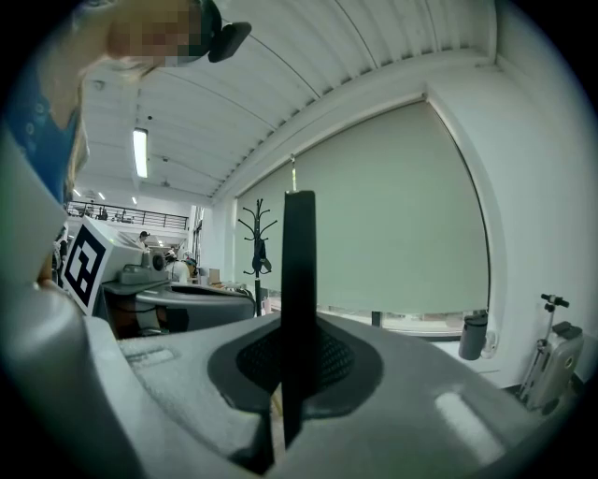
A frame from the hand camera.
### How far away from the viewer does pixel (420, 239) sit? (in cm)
around 92.3 centimeters

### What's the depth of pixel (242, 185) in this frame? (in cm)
around 265.9 centimeters

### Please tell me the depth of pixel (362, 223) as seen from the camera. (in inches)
around 49.6 inches

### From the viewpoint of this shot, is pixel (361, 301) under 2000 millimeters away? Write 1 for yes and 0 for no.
1

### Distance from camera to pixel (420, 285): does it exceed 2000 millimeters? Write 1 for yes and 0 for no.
0

